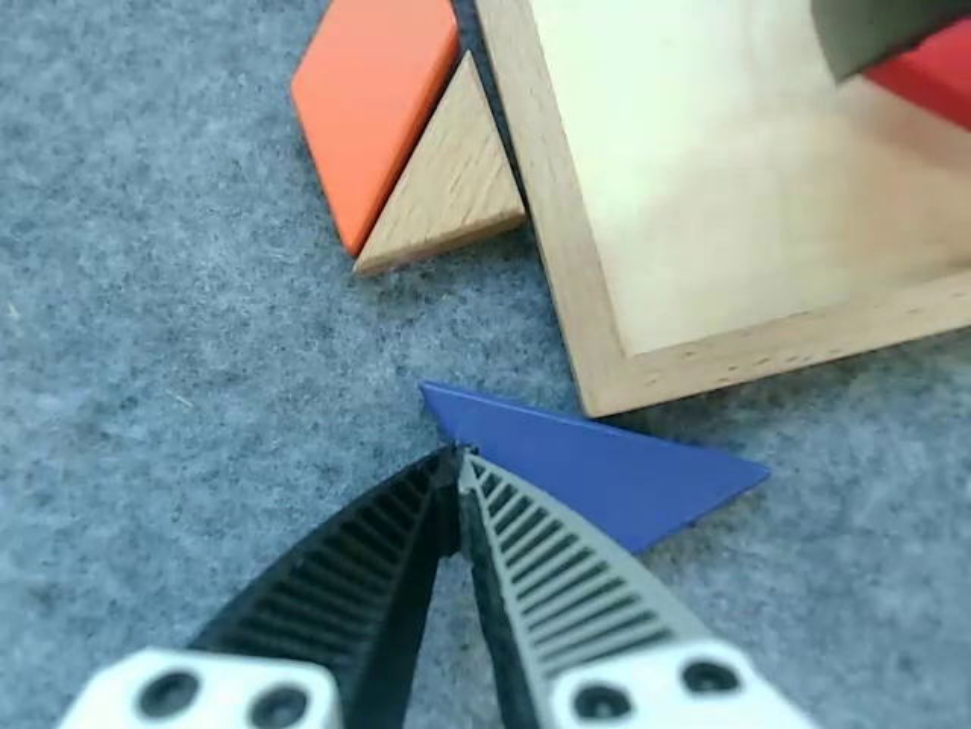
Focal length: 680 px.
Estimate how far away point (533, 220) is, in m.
0.130
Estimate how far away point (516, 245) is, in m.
0.134
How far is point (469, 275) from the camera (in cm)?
13.4
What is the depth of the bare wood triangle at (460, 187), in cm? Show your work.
Real size ≈ 2.4 cm
Endpoints: (408, 160), (522, 220)
Apparent size = sqrt((522 - 408)^2 + (220 - 160)^2) = 129 px
Depth = focal length * real size / apparent size = 680 * 2.4 / 129 = 12.7 cm
